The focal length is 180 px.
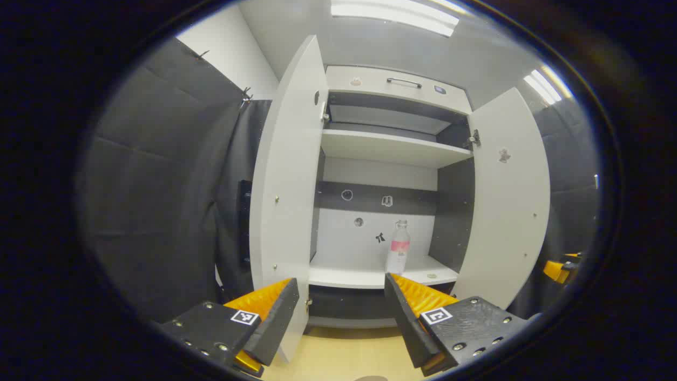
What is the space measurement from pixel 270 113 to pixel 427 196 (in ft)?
2.329

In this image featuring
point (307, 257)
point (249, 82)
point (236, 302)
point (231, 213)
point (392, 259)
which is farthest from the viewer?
point (249, 82)

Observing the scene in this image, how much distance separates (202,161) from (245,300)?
0.994 meters

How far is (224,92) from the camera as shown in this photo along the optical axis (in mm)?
817

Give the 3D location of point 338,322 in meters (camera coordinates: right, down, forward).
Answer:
(0.002, 0.495, 0.412)

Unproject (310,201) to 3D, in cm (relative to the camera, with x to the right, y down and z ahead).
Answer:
(-6.4, 3.0, 39.6)

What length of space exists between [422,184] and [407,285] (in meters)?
0.671

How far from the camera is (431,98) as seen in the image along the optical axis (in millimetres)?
431

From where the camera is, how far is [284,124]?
197 millimetres

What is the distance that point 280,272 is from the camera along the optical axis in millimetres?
215

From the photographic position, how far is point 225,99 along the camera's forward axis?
84.2 cm

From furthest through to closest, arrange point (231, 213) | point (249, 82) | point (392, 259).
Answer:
1. point (249, 82)
2. point (231, 213)
3. point (392, 259)

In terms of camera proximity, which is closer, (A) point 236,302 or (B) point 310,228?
(A) point 236,302

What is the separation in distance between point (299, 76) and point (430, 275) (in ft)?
2.225

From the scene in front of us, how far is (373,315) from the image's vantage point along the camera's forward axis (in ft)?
1.494

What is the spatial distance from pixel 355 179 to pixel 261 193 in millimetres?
556

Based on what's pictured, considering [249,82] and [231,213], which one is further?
[249,82]

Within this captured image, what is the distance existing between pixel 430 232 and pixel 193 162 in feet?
4.107

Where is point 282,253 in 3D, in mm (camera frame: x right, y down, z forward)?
(-81, 103, 226)

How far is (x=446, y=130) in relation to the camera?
59.5 centimetres

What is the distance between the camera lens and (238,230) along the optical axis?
86.2 cm

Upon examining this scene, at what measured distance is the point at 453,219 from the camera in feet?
1.744

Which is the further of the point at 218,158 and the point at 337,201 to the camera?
the point at 218,158
